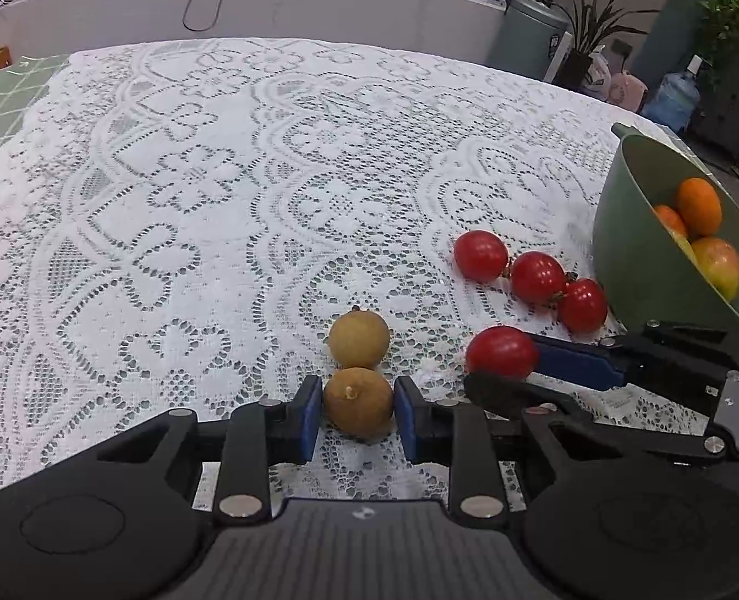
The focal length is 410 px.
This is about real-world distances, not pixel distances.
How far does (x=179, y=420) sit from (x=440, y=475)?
0.114 meters

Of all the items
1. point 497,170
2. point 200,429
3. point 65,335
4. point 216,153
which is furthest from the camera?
point 497,170

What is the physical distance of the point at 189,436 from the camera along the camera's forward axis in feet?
0.282

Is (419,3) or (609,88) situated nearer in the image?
(419,3)

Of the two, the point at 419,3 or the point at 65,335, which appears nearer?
the point at 65,335

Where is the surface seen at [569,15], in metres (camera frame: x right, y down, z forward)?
(1.005, -1.408, 1.498)

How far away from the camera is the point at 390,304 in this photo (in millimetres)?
209

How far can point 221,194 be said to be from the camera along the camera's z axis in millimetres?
230

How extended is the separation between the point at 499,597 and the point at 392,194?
245 millimetres

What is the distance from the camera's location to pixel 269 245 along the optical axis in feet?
0.696

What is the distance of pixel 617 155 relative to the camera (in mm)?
212

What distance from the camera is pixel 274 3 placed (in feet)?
3.976

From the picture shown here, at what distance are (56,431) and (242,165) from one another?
0.194 metres

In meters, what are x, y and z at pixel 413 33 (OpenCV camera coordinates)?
(0.185, -1.089, 1.424)

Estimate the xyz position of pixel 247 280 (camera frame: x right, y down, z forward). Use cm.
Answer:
(-6.1, -0.9, 19.9)

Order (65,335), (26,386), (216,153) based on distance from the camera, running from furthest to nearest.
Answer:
(216,153)
(65,335)
(26,386)

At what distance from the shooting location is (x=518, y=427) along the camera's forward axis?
0.318ft

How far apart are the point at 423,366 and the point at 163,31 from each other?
165.5 cm

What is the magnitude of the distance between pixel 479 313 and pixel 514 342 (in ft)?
0.159

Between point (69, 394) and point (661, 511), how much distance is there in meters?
0.205

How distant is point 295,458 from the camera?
10.3 cm

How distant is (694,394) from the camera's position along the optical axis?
0.397 ft

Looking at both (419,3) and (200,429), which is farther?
(419,3)
